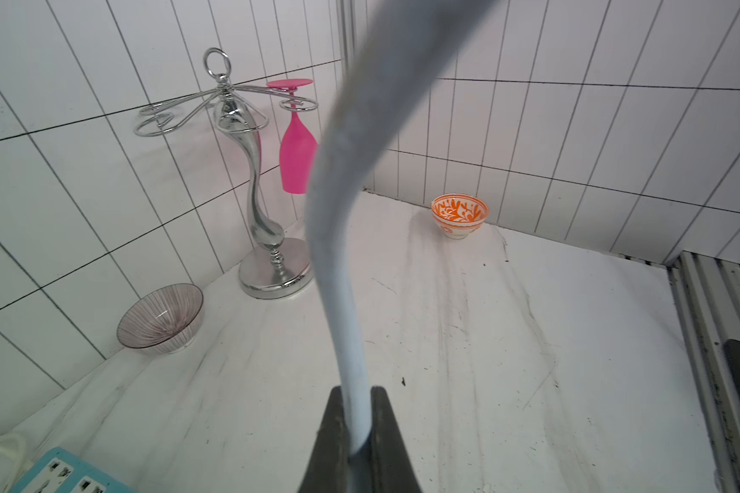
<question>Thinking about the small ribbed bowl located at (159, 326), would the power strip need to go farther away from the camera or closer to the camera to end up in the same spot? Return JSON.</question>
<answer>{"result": "farther"}</answer>
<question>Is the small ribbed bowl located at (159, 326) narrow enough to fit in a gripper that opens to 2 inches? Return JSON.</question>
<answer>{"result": false}</answer>
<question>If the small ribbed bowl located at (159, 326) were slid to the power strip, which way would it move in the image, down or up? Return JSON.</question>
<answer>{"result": "down"}</answer>
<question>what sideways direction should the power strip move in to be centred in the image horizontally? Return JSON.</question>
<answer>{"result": "right"}</answer>
